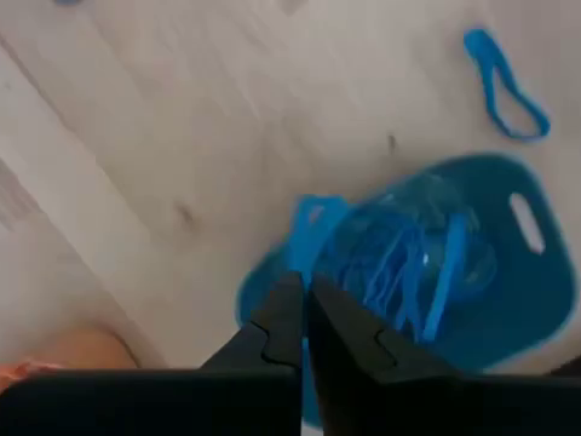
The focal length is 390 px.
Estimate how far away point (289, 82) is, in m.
0.224
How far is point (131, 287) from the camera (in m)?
0.251
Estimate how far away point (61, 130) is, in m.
0.232
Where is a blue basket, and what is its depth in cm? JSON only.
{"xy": [500, 325], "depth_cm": 21.5}
